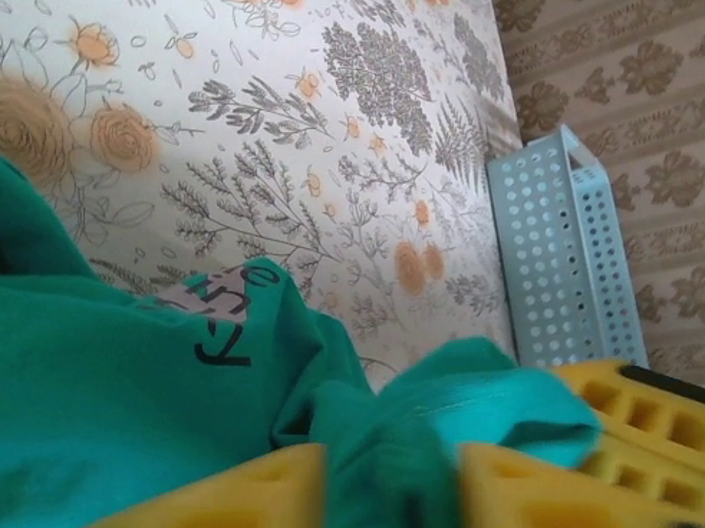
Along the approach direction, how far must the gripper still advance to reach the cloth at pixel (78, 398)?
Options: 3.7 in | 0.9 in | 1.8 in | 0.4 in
1.8 in
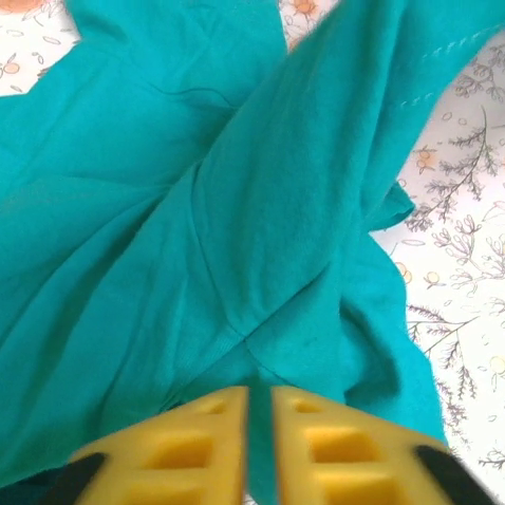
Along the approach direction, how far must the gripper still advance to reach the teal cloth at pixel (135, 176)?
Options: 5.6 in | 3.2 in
5.6 in
